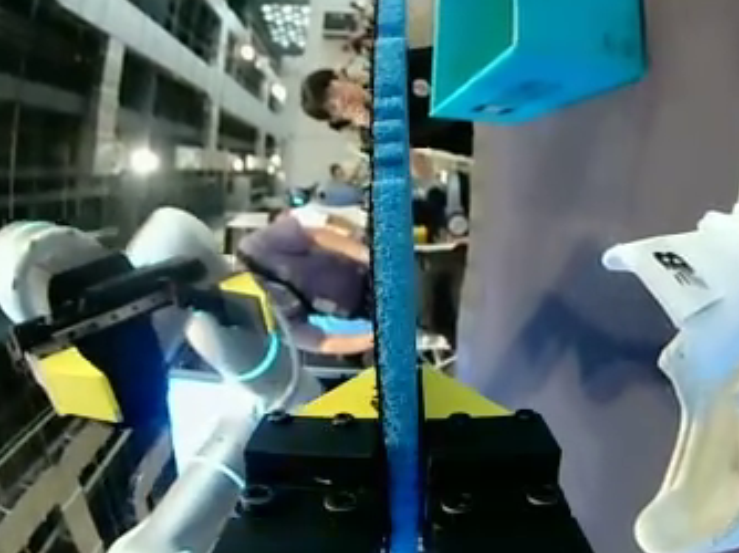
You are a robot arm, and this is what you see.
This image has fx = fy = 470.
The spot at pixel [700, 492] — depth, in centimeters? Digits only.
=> 18.9
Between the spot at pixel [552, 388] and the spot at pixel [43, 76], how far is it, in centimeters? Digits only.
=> 602.0
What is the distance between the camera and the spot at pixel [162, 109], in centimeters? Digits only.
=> 667.1
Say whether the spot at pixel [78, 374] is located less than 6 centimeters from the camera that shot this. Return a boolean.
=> false
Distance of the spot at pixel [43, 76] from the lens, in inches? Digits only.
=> 164.9
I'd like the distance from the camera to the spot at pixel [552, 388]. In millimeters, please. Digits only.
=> 561
